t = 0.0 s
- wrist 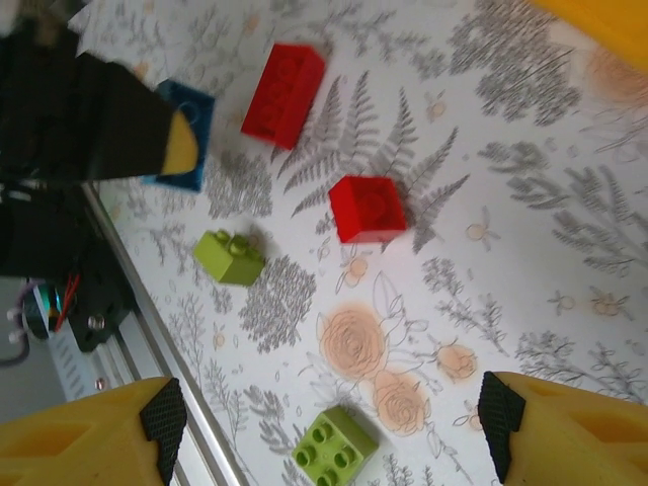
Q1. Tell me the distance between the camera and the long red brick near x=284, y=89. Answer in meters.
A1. Somewhere near 0.251 m.

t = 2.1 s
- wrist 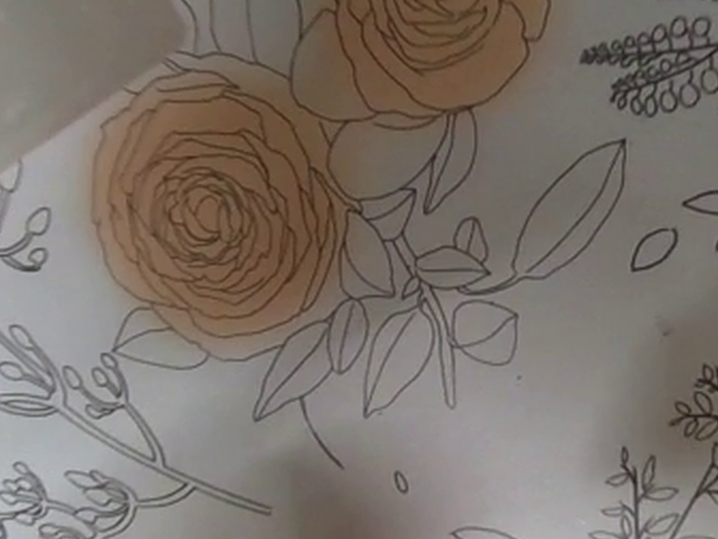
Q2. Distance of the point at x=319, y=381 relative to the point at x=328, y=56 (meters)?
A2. approx 0.045 m

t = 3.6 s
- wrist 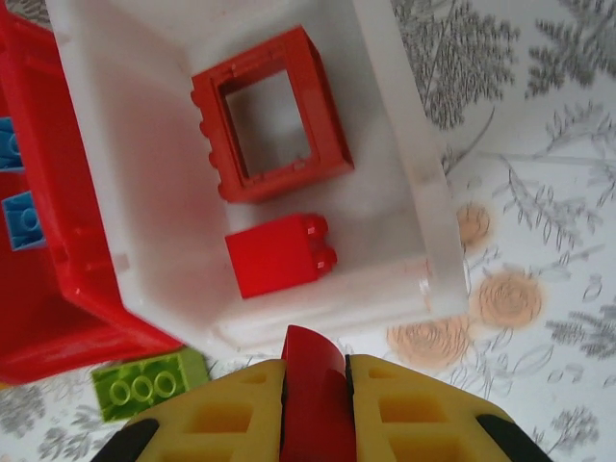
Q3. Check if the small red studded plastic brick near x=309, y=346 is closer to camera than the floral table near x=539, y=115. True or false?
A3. true

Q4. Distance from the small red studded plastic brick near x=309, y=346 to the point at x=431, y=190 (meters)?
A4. About 0.057 m, straight-line.

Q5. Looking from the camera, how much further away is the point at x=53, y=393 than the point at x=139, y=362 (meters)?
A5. It's 0.049 m farther away.

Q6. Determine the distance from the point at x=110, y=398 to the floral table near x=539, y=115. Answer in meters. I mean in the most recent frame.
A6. 0.272 m or so.

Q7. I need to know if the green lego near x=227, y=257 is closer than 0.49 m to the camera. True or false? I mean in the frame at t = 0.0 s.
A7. true

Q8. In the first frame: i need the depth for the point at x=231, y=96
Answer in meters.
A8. Maybe 0.304 m.

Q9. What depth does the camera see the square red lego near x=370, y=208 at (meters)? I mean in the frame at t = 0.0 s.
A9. Close to 0.204 m.

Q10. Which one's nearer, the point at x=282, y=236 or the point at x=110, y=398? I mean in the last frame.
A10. That would be the point at x=282, y=236.

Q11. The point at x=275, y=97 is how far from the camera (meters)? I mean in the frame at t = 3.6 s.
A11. It's 0.200 m away.

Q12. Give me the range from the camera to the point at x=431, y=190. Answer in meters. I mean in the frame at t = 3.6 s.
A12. About 0.110 m.

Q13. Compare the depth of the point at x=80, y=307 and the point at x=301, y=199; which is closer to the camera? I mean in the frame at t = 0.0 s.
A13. The point at x=301, y=199 is the nearer one.

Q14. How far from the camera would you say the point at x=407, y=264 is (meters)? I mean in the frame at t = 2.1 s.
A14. 0.112 m from the camera.

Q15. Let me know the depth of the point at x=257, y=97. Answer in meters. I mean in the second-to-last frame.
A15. 0.114 m, roughly.

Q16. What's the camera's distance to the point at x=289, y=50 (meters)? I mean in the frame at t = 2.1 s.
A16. The camera is 0.111 m from the point at x=289, y=50.

